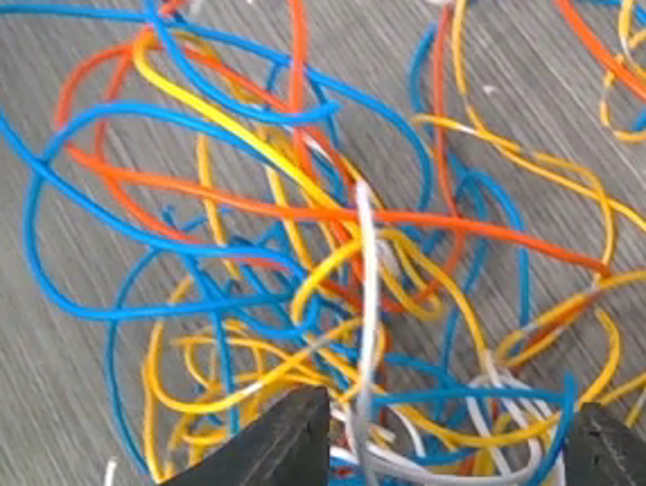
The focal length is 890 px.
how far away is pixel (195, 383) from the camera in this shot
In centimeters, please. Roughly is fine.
~25 centimeters
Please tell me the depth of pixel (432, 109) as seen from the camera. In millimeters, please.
~227 millimeters
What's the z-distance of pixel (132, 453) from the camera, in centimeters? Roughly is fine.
~25 centimeters
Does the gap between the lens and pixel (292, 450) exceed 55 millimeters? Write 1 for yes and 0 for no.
1
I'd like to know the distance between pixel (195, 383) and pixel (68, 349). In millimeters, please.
~46 millimeters
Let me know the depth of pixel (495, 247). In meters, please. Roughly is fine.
~0.21 meters
